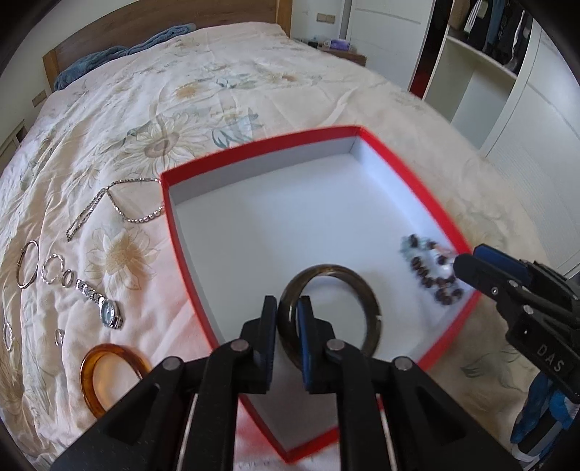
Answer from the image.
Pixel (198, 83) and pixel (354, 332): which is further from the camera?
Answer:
Pixel (198, 83).
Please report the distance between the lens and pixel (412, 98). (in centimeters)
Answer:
~36.2 cm.
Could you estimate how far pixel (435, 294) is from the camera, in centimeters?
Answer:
~16.2 cm.
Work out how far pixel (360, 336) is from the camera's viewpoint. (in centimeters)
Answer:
~14.1 cm.
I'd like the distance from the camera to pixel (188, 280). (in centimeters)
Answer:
~11.7 cm.
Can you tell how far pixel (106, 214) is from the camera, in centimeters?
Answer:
~17.2 cm.
